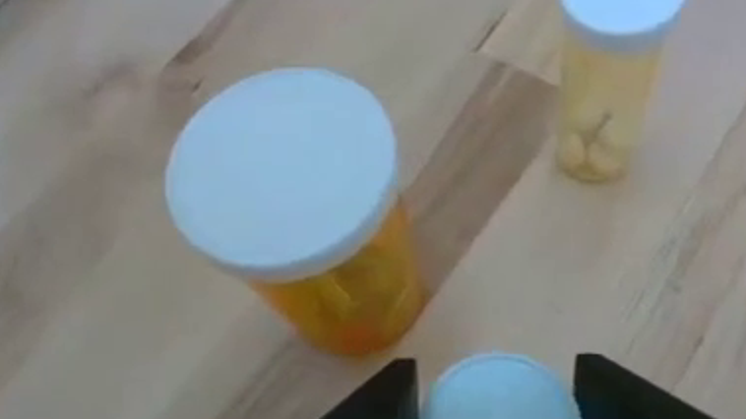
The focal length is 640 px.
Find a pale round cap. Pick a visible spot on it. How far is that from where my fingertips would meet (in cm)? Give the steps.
Where the fingertips would meet: pixel (494, 385), depth ≈ 11.0 cm
Pale round cap: pixel (282, 168), depth ≈ 12.1 cm
Forward = object depth − fingertip depth = 12.1 − 11.0 = 1.1 cm
Right of the fingertips ≈ -3.9 cm
Down from the fingertips ≈ -3.9 cm
Distance = √(forward² + right² + down²) = √(1.1² + (-3.9)² + (-3.9)²) = 5.6 cm
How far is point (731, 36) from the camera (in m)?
0.202
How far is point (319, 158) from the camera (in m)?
0.121
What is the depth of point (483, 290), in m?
0.176
